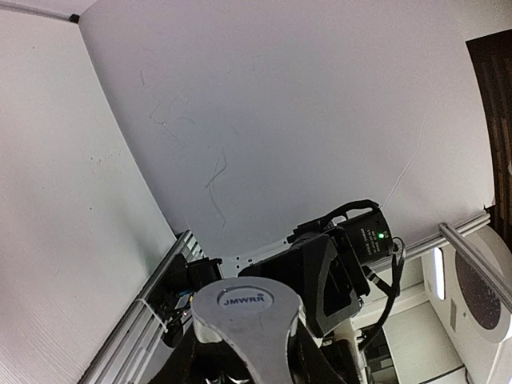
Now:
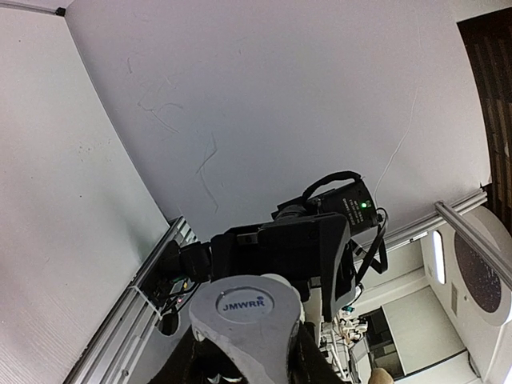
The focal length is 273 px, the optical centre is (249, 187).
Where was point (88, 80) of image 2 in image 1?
[100, 90]
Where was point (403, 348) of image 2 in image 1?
[400, 363]
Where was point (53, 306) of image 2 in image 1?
[62, 317]
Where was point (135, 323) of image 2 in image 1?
[142, 336]
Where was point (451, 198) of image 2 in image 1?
[455, 219]
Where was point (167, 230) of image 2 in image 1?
[174, 243]
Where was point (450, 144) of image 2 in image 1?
[455, 166]
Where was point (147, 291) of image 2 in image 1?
[154, 304]
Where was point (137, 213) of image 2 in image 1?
[145, 225]
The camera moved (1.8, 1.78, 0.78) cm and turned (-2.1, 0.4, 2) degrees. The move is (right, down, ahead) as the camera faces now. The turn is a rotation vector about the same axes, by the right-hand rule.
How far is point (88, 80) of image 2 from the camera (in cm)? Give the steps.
In image 1: (100, 90)
Lens distortion: too large to triangulate
Estimated depth ≈ 60.7 cm
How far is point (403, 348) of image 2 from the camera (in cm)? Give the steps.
In image 1: (400, 363)
Lens distortion: too large to triangulate
Estimated depth ≈ 384.6 cm
